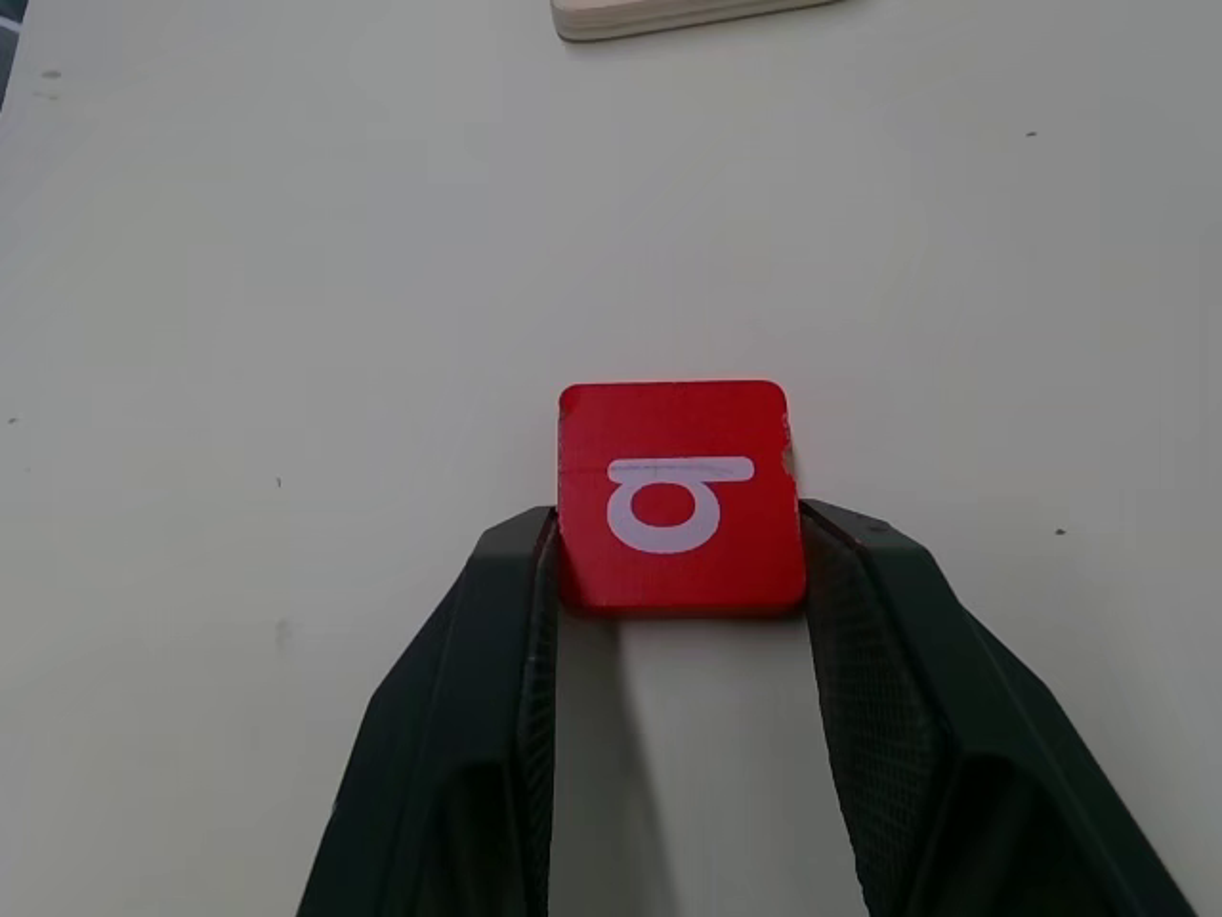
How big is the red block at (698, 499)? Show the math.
Physical size ~ 3.0 cm
Endpoints: (559, 502), (796, 497)
Size in the image = sqrt((796 - 559)**2 + (502 - 497)**2) = 237 px
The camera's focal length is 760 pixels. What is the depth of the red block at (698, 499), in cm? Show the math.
Distance from the camera = focal length * physical size / size in the image = 760 * 3.0 / 237 = 9.6 cm
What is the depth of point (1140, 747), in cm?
9.3
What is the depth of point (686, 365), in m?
0.12
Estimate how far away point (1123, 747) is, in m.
0.09
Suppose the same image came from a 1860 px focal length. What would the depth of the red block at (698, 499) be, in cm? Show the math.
Distance from the camera = focal length * physical size / size in the image = 1860 * 3.0 / 237 = 23.5 cm
